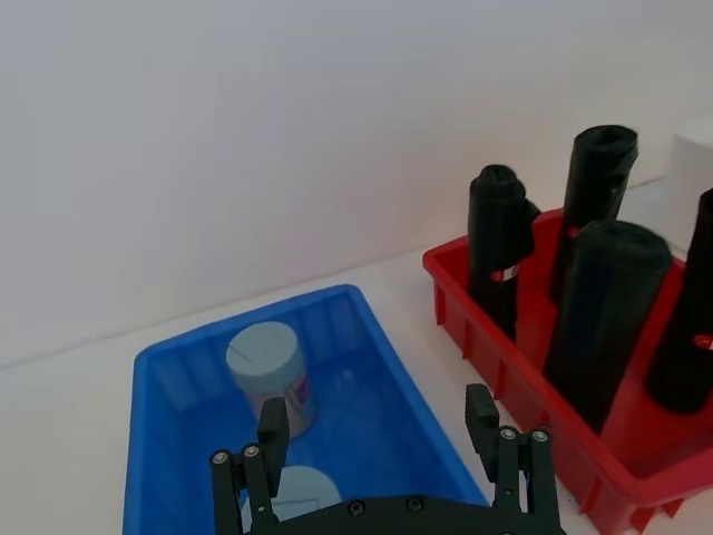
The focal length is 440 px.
Which is closest to the camera between pixel [28, 81] and pixel [641, 80]?
Answer:
Pixel [28, 81]
Estimate the distance between the camera and pixel [616, 212].
Answer:
Approximately 336mm
Would pixel [230, 387] be more than 200mm from the camera in this shot? Reply YES or NO.
Answer:
YES
